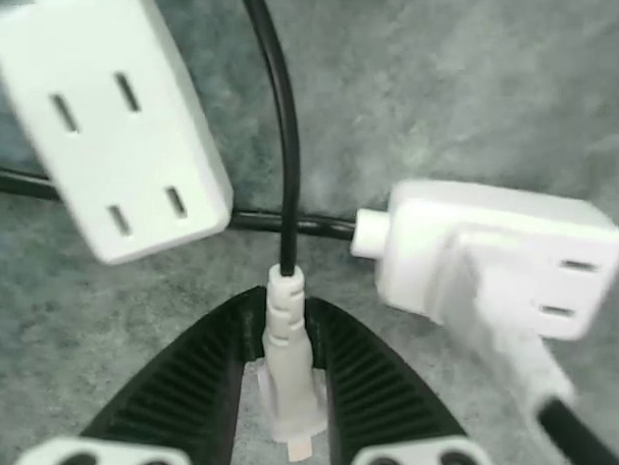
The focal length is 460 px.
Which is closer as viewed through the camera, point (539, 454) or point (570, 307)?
point (570, 307)

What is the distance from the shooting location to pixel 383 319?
13.2cm

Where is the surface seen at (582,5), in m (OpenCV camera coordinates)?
(0.054, -0.045, 0.090)

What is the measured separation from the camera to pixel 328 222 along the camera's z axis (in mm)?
113

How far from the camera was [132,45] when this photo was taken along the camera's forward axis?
81mm

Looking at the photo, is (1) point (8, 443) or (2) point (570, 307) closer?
(2) point (570, 307)

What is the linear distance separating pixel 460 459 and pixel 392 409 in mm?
18

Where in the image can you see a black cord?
(290, 197)

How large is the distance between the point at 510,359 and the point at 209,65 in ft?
0.269

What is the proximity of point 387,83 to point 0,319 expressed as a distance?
129 millimetres

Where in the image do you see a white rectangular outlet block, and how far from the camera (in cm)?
[113, 121], 8.5 cm

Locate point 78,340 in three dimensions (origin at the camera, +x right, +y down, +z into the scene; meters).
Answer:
(-0.070, 0.033, 0.141)

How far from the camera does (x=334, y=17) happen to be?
0.094m

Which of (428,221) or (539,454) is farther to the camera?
(539,454)

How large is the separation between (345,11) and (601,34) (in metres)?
0.052

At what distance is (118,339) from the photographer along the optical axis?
0.140 metres

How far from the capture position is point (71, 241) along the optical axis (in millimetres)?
123

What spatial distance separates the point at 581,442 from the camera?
6.1cm

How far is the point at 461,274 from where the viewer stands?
0.093 metres

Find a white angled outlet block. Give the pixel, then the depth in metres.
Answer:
(577, 287), 0.099 metres
